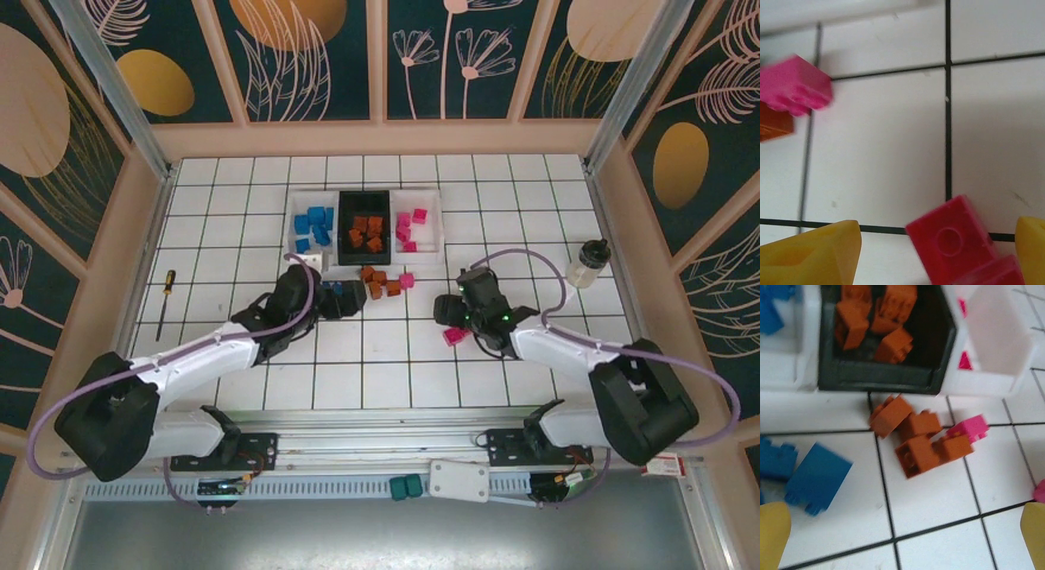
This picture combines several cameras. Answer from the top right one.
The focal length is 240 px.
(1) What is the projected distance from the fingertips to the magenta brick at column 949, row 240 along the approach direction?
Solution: 14 mm
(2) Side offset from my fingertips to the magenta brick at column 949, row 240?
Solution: right 7 mm
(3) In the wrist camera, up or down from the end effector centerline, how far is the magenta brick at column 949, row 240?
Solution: down 21 mm
